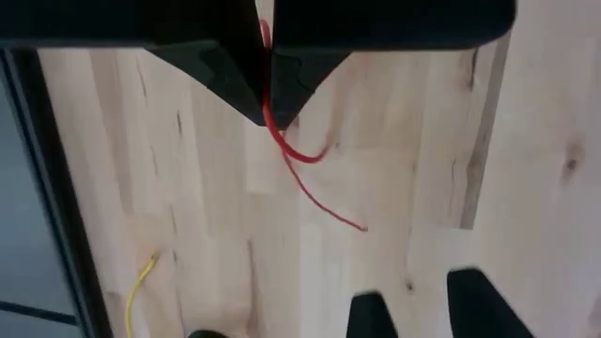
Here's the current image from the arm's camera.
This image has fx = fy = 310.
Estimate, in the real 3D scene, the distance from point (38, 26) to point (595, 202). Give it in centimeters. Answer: 28.4 centimeters
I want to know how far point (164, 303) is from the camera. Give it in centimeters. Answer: 32.0 centimeters
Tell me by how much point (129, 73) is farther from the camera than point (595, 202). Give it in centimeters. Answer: 4.4 centimeters
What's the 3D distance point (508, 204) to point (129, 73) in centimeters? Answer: 30.5 centimeters
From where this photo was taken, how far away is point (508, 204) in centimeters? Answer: 21.3 centimeters
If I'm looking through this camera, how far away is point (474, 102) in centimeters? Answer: 19.7 centimeters
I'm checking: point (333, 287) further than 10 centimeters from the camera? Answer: yep
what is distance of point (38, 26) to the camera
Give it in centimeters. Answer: 3.6 centimeters
